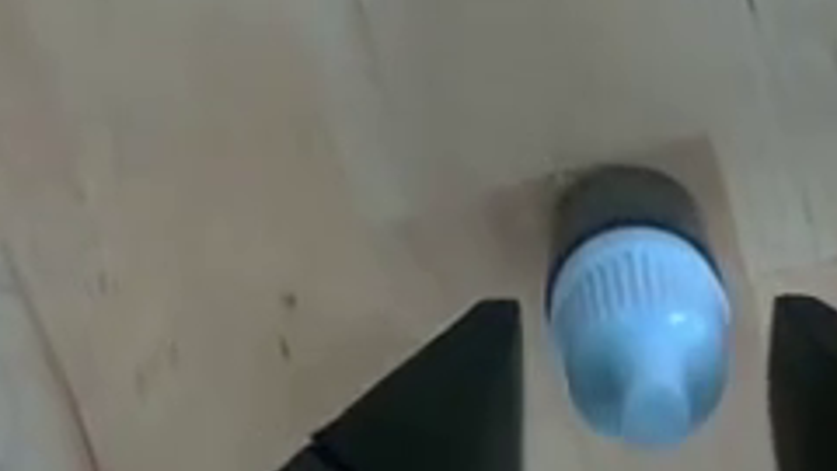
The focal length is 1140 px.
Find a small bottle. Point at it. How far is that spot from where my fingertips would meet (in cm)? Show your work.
Where the fingertips would meet: pixel (676, 363), depth ≈ 10.9 cm
Small bottle: pixel (632, 294), depth ≈ 10.2 cm
Forward = object depth − fingertip depth = 10.2 − 10.9 = -0.7 cm
Right of the fingertips ≈ -0.5 cm
Down from the fingertips ≈ -0.7 cm
Total distance = √(forward² + right² + down²) = √((-0.7)² + (-0.5)² + (-0.7)²) = 1.1 cm
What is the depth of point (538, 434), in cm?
14.6
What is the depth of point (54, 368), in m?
0.145
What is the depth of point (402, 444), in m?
0.074
